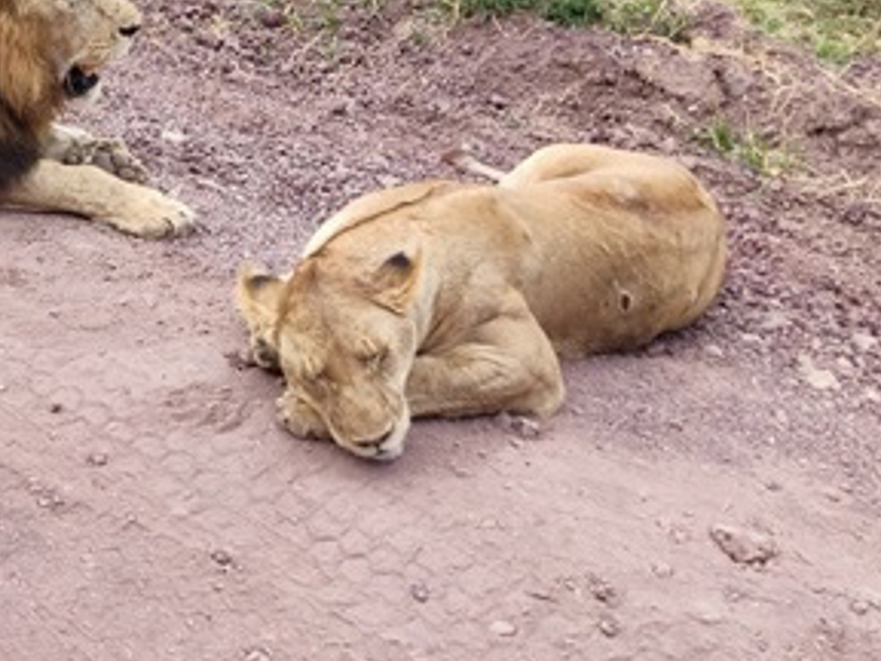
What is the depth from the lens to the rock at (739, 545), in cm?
471.1
